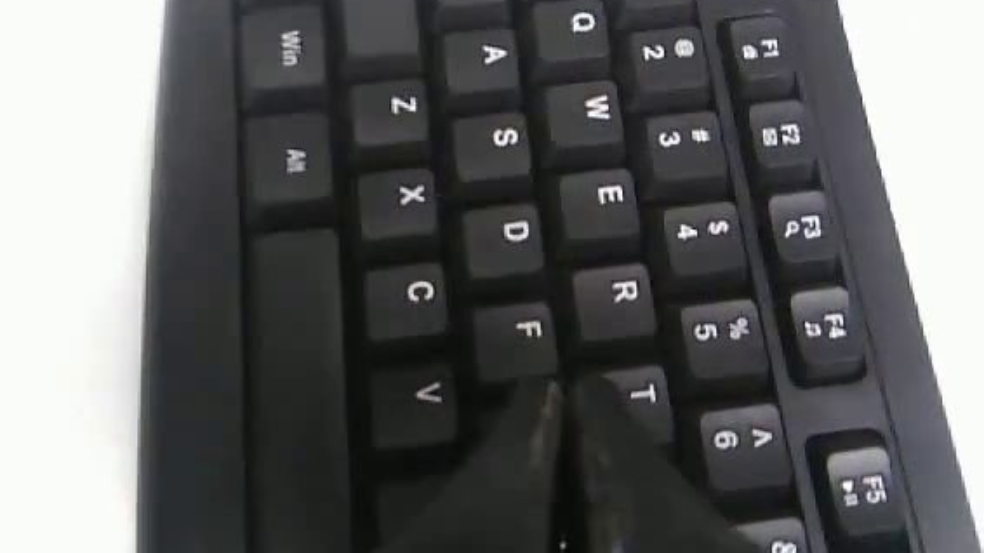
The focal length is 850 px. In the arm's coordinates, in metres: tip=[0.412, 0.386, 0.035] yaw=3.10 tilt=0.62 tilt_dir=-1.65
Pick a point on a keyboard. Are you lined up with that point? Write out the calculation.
Keyboard: pixel (505, 127)
Where the gripper would land, going straight down: (555, 482)
Gap right in the image ≈ -0.011 m
Gap up in the image ≈ 0.067 m
Image right, in the arm's axes = (cos(yaw), sin(yaw)) = (cos(3.10), sin(3.10)) = (-0.999, 0.042)
Image up, in the arm's axes = (-sin(yaw), cos(yaw)) = (-0.042, -0.999)
Move = gap right × image right + gap up × image up = -0.011 × (-0.999, 0.042) + 0.067 × (-0.042, -0.999) = (0.008, -0.067) m
Goal = tip + move = (0.412, 0.386) + (0.008, -0.067) = (0.420, 0.319) m
Distance to move = √(0.008² + (-0.067)²) = 0.067 m
Lined up (within 0.02 m)? 0.067 ≥ 0.02, so no
